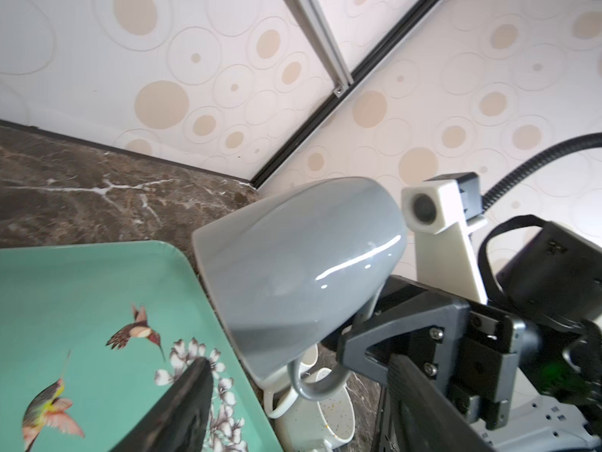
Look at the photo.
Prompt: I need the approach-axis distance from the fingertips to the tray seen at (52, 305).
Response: 13.6 centimeters

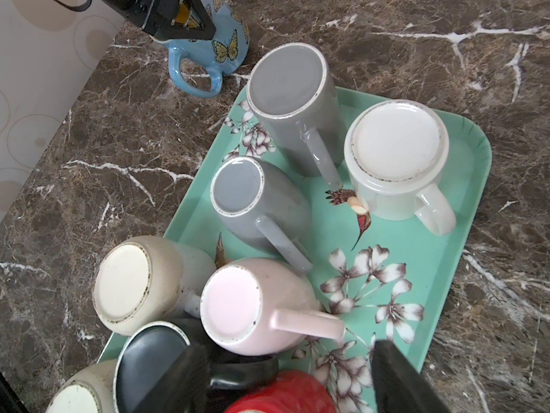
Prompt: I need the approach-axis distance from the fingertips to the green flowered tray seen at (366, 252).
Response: 17.9 centimeters

